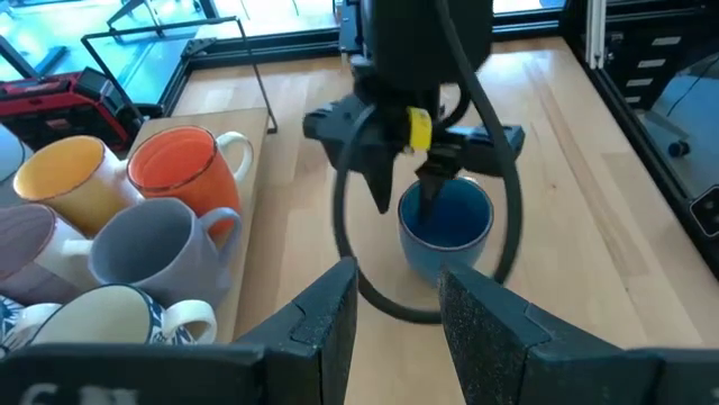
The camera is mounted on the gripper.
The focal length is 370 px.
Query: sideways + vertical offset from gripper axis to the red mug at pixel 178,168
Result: 202 mm left, 35 mm down
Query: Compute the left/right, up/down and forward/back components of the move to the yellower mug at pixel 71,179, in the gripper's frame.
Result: 315 mm left, 46 mm down, 264 mm forward
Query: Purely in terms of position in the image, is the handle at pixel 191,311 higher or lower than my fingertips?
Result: lower
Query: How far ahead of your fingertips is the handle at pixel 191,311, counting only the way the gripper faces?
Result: 125 mm
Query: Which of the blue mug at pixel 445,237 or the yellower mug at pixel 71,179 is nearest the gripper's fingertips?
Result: the blue mug
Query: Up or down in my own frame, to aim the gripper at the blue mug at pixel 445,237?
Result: down
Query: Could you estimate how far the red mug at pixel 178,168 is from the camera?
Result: 374 mm
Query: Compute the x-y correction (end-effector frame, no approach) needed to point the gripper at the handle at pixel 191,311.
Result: 136 mm left, 107 mm down
